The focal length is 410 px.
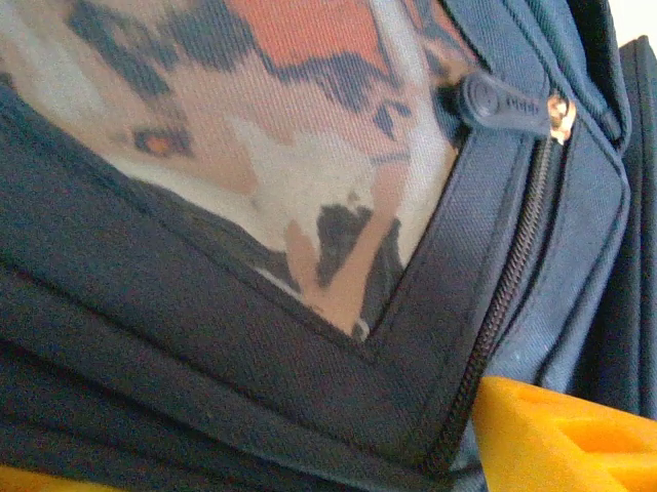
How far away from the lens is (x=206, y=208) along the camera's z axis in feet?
0.239

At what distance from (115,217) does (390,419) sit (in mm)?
63

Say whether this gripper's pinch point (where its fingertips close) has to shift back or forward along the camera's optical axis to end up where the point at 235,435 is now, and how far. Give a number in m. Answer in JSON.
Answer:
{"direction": "back", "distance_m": 0.029}

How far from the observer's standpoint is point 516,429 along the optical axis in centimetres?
7.3

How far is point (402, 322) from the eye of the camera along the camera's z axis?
9.0cm

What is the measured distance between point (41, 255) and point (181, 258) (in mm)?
19

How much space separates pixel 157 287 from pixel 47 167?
0.024 meters

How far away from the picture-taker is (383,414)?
80mm

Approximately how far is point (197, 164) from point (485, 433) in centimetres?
8.2

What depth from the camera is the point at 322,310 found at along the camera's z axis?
8.4 centimetres

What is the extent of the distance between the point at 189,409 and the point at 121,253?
0.087 feet

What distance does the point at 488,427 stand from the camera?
0.087 m

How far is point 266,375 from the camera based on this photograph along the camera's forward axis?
71 mm

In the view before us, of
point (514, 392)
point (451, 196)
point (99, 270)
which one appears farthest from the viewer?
point (451, 196)

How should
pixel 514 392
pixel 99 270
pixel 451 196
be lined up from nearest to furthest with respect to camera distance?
pixel 99 270 → pixel 514 392 → pixel 451 196

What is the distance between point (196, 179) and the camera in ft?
0.243

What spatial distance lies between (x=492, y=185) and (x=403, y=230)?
0.107ft

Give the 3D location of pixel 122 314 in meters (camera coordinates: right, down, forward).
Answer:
(-0.031, 0.010, 0.062)

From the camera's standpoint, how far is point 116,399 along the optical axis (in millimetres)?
61

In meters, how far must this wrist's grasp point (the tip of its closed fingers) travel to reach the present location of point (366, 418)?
0.017

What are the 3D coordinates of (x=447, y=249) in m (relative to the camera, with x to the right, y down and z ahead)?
(0.029, 0.000, 0.099)

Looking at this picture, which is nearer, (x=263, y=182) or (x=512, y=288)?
(x=263, y=182)

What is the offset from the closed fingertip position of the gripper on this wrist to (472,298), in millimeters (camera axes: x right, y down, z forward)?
(35, -22, 6)

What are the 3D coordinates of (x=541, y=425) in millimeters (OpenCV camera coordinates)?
(37, 30, 68)

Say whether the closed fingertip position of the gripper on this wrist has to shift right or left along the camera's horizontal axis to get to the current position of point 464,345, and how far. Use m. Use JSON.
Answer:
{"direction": "right", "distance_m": 0.031}

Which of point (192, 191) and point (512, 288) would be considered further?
point (512, 288)

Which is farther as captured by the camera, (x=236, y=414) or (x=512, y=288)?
(x=512, y=288)
